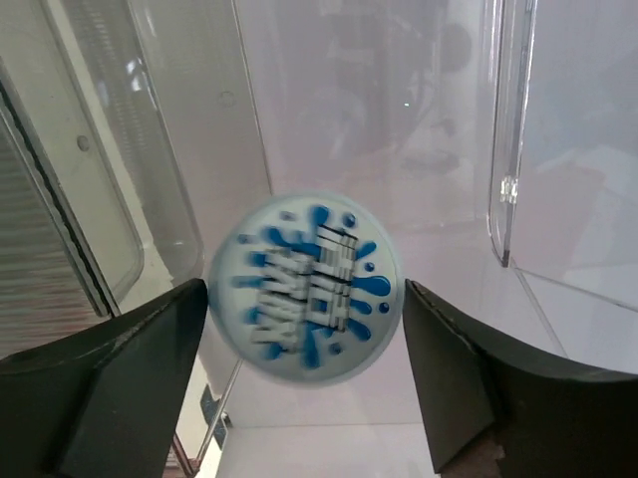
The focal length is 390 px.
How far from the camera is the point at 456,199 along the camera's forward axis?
409 mm

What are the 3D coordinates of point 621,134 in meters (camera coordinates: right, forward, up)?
(0.274, 0.349, 0.100)

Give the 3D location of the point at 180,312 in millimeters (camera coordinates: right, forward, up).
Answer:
(-44, 124, -21)

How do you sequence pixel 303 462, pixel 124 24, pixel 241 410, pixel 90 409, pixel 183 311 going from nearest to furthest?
1. pixel 90 409
2. pixel 183 311
3. pixel 124 24
4. pixel 303 462
5. pixel 241 410

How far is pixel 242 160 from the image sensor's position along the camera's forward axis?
0.39 metres

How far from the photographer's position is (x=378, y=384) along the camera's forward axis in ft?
1.89

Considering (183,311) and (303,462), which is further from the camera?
(303,462)

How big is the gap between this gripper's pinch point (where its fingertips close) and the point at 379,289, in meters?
0.03

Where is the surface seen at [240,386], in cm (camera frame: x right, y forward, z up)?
(-12.1, 60.1, -21.9)

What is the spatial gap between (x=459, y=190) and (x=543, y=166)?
0.08m

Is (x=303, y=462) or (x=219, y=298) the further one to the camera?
(x=303, y=462)

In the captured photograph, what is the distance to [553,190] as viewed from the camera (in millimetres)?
389

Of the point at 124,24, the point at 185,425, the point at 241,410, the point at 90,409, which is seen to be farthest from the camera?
the point at 241,410

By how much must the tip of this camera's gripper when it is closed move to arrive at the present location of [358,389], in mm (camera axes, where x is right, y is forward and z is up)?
(65, 437, -202)

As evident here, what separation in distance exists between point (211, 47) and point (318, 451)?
21.87 inches

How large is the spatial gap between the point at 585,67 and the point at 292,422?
1.976ft

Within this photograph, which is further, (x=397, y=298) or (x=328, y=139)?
(x=328, y=139)

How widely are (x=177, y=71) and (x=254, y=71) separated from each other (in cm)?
6.9

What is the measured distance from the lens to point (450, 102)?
0.36 meters

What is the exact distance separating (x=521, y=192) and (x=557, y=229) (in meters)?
0.06

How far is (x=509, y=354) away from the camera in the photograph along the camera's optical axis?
3.16 inches

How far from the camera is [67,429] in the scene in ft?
0.23

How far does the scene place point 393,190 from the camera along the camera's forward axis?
0.41 meters

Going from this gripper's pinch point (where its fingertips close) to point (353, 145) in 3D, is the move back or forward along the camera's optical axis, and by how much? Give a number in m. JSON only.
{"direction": "forward", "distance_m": 0.237}

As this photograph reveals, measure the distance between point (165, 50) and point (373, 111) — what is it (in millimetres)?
192

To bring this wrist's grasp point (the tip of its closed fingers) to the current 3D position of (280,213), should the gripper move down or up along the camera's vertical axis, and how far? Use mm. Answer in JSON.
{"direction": "up", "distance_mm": 28}

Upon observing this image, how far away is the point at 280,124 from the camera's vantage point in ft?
1.23
